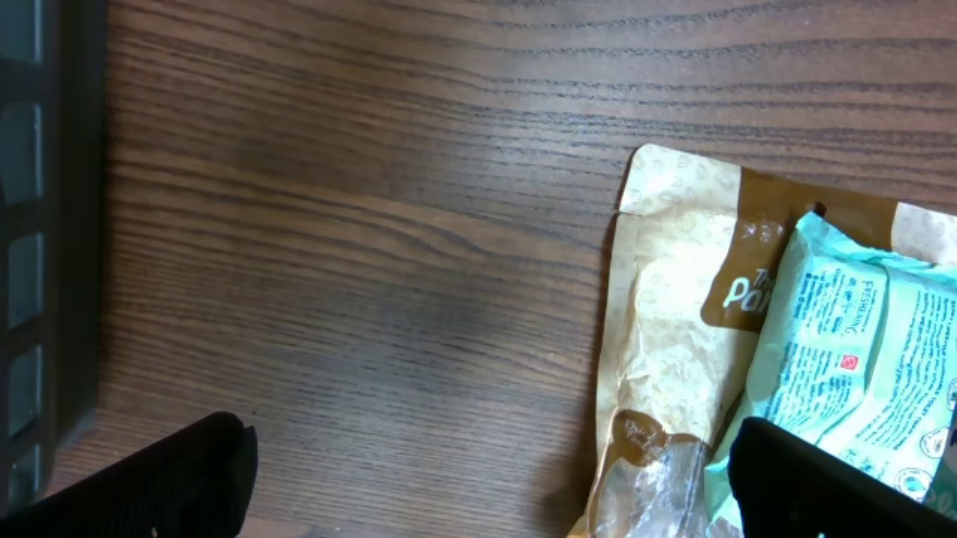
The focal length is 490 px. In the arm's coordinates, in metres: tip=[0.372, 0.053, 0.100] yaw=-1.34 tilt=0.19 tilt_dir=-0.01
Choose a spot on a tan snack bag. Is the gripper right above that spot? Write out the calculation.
Tan snack bag: pixel (709, 215)
Where the gripper would land: (465, 283)
Gap right in the image: about 0.094 m
Gap up in the image: about 0.029 m
Image right, in the arm's axes = (cos(yaw), sin(yaw)) = (cos(-1.34), sin(-1.34)) = (0.229, -0.973)
Image up, in the arm's axes = (-sin(yaw), cos(yaw)) = (0.973, 0.229)
Move = gap right * image right + gap up * image up = 0.094 * (0.229, -0.973) + 0.029 * (0.973, 0.229) = (0.050, -0.085) m
New position = tip + move = (0.372, 0.053) + (0.050, -0.085) = (0.422, -0.032) m
Length of the move = sqrt(0.050^2 + (-0.085)^2) = 0.099 m
Lined up (within 0.02 m)? 0.099 >= 0.02, so no
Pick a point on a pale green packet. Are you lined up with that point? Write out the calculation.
Pale green packet: pixel (853, 374)
Where the gripper would land: (465, 283)
Gap right in the image: about 0.140 m
Gap up in the image: about -0.024 m
Image right, in the arm's axes = (cos(yaw), sin(yaw)) = (cos(-1.34), sin(-1.34)) = (0.229, -0.973)
Image up, in the arm's axes = (-sin(yaw), cos(yaw)) = (0.973, 0.229)
Move = gap right * image right + gap up * image up = 0.140 * (0.229, -0.973) + (-0.024) * (0.973, 0.229) = (0.009, -0.142) m
New position = tip + move = (0.372, 0.053) + (0.009, -0.142) = (0.381, -0.089) m
Length of the move = sqrt(0.009^2 + (-0.142)^2) = 0.142 m
Lined up (within 0.02 m)? 0.142 >= 0.02, so no
